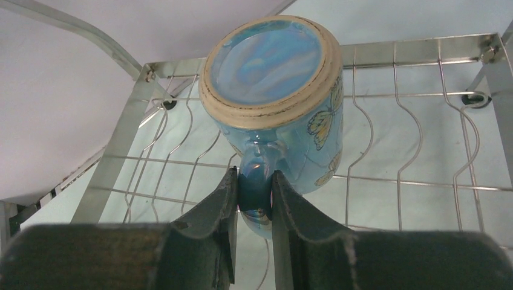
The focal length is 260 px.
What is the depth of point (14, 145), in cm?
37.9
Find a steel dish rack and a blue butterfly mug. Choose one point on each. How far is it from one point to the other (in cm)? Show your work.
Steel dish rack: at (423, 178), depth ≈ 24.4 cm
Blue butterfly mug: at (271, 75), depth ≈ 14.0 cm
Difference in the image plane ≈ 16.3 cm
Depth difference = 24.4 − 14.0 = 10.4 cm
Total distance = √(difference in the image plane² + depth difference²) = √(16.3² + 10.4²) = 19.3 cm
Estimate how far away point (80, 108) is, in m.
0.400
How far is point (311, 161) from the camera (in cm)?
15.8
